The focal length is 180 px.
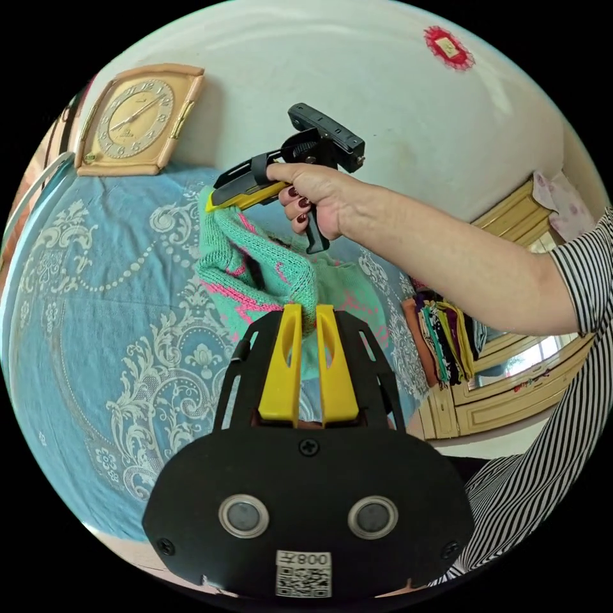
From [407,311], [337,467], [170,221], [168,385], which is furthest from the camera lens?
[407,311]

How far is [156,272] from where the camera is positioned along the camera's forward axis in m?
0.284

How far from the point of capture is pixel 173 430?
0.202 metres

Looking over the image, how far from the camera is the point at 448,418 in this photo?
142.7 centimetres

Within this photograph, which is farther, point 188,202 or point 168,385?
point 188,202

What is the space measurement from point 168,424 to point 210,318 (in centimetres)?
21.5

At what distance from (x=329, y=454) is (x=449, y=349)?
3.143 feet

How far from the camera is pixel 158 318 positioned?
0.858 feet

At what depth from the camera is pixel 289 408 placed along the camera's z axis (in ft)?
0.208

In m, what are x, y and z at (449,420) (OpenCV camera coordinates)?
(1.585, 1.222, 1.415)

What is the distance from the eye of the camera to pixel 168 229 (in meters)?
0.327

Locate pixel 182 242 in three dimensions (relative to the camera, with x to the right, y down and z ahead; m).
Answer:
(-0.296, -0.164, 0.342)

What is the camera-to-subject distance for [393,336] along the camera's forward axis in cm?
71.4

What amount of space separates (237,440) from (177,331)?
0.317m

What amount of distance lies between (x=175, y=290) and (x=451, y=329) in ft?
3.372

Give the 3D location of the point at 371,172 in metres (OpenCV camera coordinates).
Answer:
(0.313, -0.696, 0.701)

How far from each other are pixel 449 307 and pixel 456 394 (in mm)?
1458

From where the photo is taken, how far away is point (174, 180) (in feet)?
1.213

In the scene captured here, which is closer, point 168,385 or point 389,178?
point 168,385

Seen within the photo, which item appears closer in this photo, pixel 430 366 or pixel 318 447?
pixel 318 447

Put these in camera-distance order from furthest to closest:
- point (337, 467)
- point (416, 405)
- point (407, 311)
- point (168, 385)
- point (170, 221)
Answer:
point (407, 311), point (416, 405), point (170, 221), point (168, 385), point (337, 467)

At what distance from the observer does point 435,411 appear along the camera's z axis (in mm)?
1565

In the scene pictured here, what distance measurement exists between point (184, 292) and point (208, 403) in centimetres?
22.0
